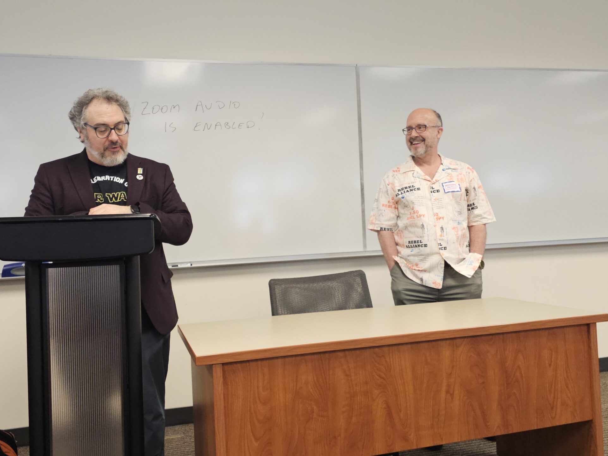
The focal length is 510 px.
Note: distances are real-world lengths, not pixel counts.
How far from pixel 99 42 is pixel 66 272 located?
206 cm

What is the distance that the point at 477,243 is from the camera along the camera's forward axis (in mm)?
2429

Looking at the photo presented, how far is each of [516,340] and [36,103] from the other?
250 centimetres

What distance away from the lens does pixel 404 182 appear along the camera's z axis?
7.88ft

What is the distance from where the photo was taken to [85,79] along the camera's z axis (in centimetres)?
267

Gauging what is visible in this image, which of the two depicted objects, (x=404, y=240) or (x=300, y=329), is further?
(x=404, y=240)

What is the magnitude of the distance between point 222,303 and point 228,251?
0.98ft

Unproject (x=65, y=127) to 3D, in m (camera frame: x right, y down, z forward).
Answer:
(-1.28, -0.54, 2.65)

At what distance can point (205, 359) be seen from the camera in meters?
1.28

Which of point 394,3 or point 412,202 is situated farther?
point 394,3

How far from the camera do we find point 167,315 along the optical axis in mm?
1673

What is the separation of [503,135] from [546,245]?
2.54 feet

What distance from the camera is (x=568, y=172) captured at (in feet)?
11.4

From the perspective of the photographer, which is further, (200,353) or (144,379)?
(144,379)

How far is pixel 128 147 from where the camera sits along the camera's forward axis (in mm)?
2724

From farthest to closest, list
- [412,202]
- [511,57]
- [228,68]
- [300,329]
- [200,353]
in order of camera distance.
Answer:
1. [511,57]
2. [228,68]
3. [412,202]
4. [300,329]
5. [200,353]

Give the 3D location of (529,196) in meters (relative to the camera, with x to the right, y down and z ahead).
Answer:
(1.45, -0.20, 3.38)

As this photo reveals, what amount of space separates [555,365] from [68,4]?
111 inches

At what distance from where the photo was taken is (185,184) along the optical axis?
2.81 m

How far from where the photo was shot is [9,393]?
2570mm

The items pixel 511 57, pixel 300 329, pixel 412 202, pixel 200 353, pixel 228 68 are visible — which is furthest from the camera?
pixel 511 57

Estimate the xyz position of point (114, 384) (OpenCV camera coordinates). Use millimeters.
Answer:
(-427, 353, 1118)

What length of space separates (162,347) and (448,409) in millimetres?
947
